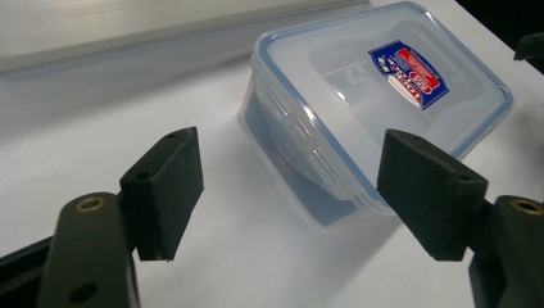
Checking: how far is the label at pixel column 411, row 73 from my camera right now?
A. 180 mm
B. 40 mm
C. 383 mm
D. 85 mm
A.
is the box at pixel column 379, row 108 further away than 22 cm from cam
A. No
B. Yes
A.
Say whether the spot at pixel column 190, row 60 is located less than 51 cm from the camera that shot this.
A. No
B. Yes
B.
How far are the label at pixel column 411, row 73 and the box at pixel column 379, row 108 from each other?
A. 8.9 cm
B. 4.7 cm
B.
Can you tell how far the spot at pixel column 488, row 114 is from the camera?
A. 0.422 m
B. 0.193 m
B.
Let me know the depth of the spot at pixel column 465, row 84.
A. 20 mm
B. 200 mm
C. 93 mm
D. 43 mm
B.
